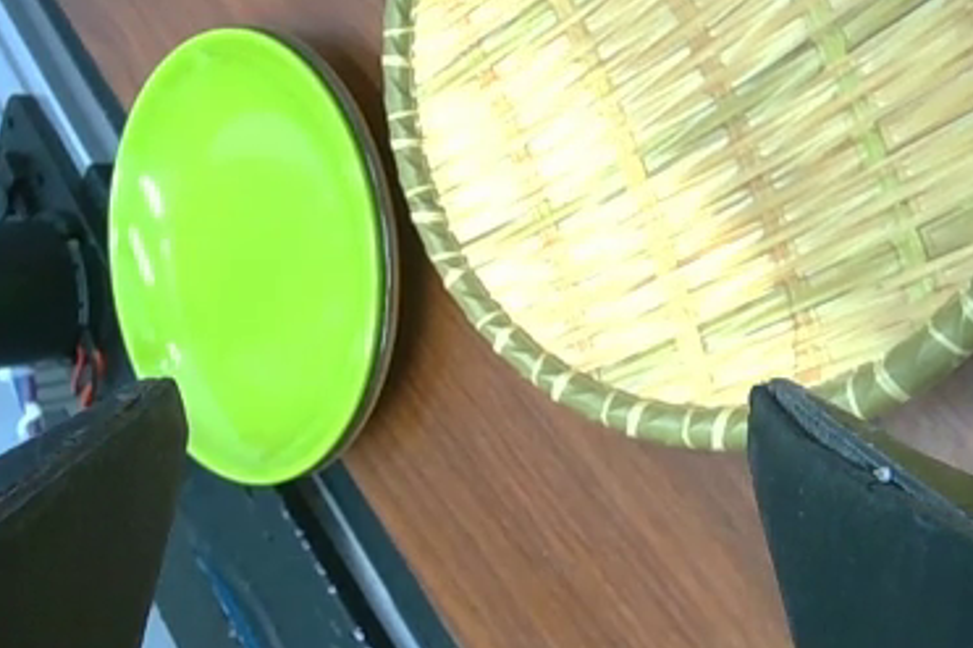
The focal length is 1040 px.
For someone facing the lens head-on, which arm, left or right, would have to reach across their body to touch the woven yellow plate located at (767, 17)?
Right

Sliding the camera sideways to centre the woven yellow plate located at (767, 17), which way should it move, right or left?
Right

